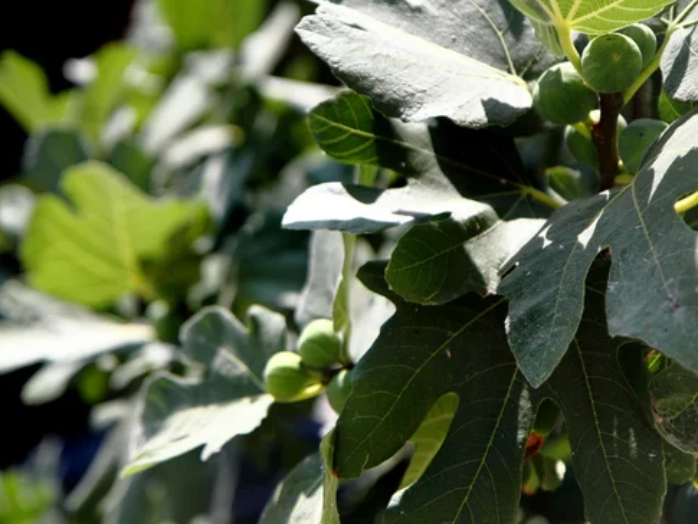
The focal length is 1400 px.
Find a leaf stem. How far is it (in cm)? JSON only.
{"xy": [347, 271], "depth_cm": 70.8}
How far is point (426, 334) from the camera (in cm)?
65.8
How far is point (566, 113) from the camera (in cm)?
63.7
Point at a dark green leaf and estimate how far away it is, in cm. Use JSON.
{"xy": [636, 264], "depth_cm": 56.8}
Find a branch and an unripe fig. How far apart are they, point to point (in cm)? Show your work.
Branch: at (608, 138), depth ≈ 65.7 cm
Unripe fig: at (563, 95), depth ≈ 63.5 cm
Gap across the image ≈ 3.1 cm
Depth gap = 65.7 − 63.5 = 2.2 cm
Straight-line distance = √(gap across the image² + depth gap²) = √(3.1² + 2.2²) = 3.8 cm
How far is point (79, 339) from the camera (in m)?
1.047
